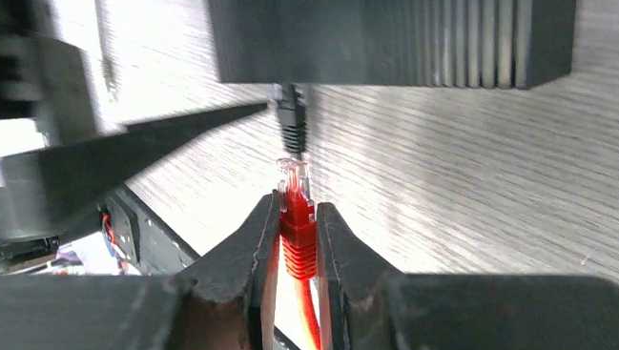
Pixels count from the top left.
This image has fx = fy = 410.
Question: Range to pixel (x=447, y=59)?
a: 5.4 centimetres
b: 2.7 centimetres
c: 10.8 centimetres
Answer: c

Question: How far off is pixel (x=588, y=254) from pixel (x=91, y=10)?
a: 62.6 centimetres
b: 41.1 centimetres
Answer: b

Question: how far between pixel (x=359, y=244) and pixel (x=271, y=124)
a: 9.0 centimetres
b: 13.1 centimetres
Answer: b

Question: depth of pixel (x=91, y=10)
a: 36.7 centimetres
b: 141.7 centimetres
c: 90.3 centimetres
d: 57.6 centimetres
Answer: a

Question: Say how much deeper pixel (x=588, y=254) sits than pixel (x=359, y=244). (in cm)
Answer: 2.3 centimetres.

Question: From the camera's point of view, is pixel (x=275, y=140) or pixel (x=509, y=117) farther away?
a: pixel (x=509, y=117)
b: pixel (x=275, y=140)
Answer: b

